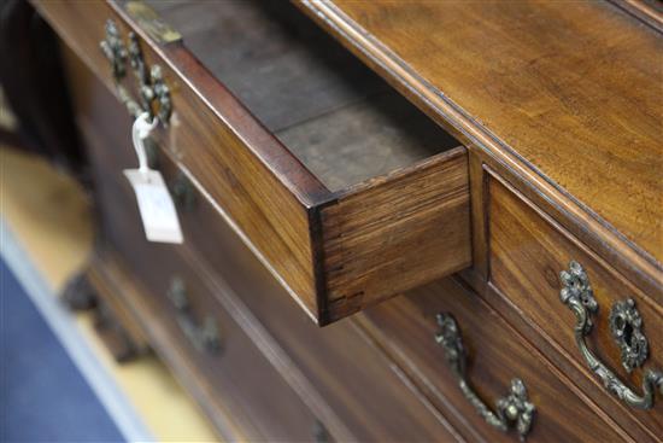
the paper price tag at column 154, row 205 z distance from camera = 115.8 cm
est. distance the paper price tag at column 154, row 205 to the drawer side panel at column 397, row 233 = 23.0 cm
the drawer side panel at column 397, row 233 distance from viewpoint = 98.4 cm
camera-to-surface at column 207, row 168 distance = 107.2 cm
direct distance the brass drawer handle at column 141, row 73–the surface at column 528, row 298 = 28.8 cm
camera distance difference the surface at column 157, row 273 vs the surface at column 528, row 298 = 58.4 cm
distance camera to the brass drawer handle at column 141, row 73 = 111.6 cm
